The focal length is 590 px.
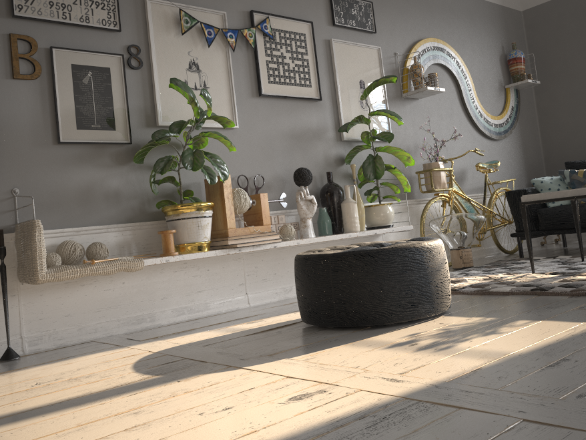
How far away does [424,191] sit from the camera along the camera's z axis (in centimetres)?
492

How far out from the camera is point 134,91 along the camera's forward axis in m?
3.43

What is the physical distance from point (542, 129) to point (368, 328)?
4887 millimetres

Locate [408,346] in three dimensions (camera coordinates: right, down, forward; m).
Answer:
(0.41, 0.45, 2.12)

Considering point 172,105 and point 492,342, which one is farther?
point 172,105

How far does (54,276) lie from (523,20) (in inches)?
233

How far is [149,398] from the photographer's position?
5.96ft

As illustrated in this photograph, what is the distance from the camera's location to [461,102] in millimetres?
5640

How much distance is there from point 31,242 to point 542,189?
161 inches

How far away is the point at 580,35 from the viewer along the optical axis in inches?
242

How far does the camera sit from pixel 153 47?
11.5 feet

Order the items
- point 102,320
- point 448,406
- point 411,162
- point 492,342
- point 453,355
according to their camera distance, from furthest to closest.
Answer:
point 411,162
point 102,320
point 492,342
point 453,355
point 448,406

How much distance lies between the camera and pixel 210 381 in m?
1.94

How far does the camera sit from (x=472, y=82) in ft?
18.8

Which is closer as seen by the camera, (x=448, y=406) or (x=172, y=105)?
(x=448, y=406)

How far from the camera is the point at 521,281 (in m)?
3.37

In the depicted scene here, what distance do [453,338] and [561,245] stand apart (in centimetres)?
432

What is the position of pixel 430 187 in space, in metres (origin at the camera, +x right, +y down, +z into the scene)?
(1.14, -0.27, 4.90)

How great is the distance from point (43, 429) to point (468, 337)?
1.42 meters

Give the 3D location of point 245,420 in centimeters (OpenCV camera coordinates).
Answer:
(-12, 50, 149)

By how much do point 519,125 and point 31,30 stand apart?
5013 millimetres

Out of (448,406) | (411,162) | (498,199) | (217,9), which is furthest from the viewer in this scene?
(498,199)
